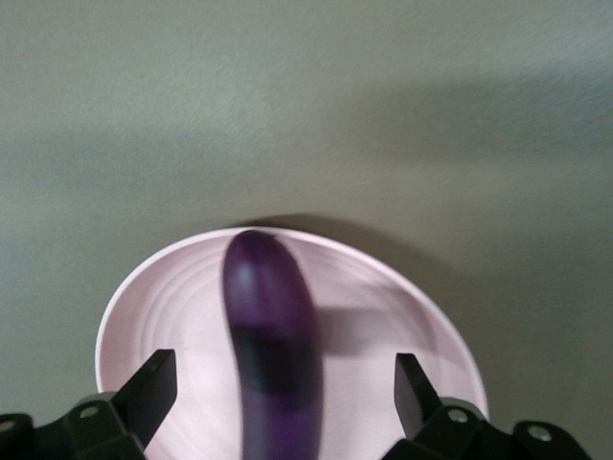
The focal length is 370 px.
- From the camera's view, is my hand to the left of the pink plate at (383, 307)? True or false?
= true
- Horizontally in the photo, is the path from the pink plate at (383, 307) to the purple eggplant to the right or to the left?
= left
